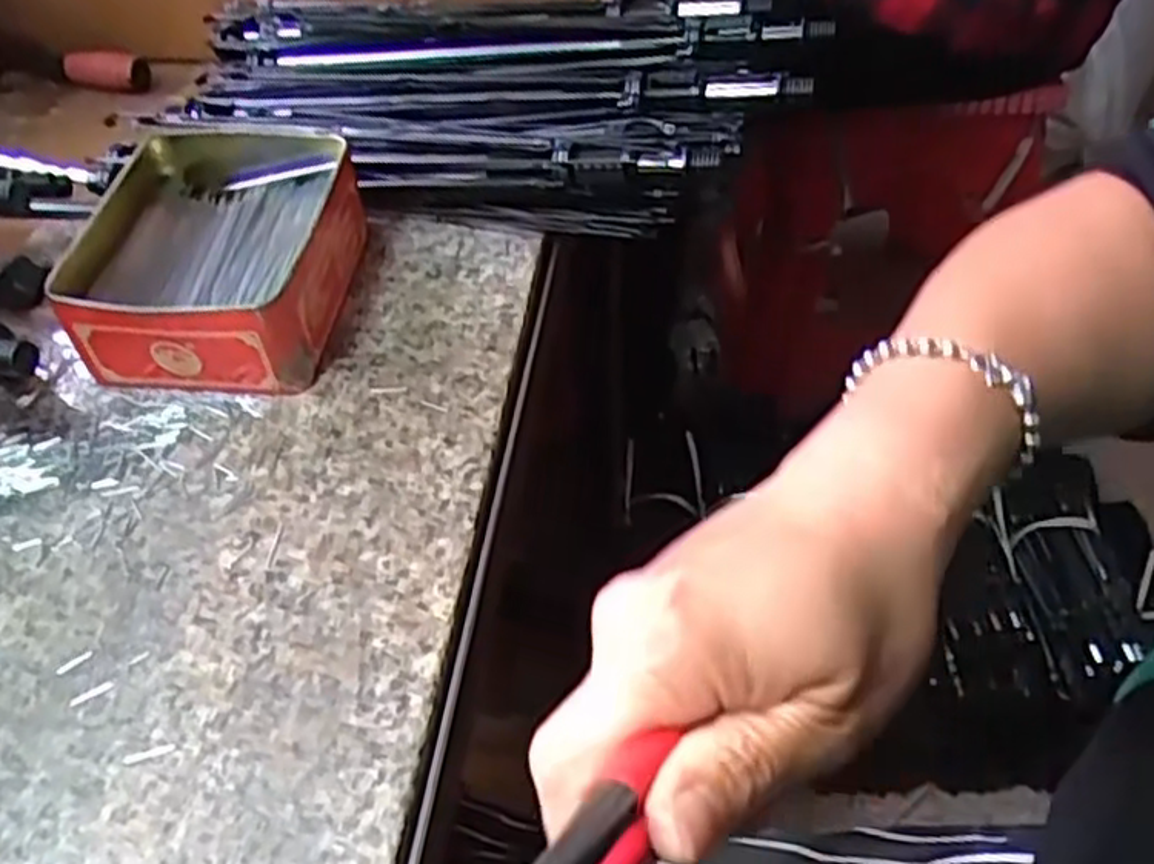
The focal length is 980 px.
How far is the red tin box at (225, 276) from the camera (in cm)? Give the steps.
Edge pixels: (50, 270), (356, 270)
True span ~ 13.2 cm
Apparent span = 356 - 50 = 306 px
Depth = focal length * true span / apparent span = 980 * 13.2 / 306 = 42.3 cm
